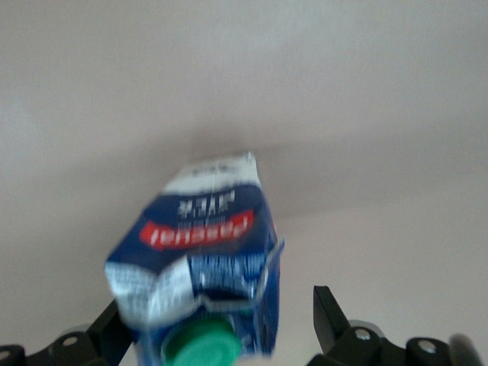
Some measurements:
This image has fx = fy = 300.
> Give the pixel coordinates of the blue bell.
I don't see the blue bell anywhere in the frame.
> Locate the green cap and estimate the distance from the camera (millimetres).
x=200, y=341, 113 mm
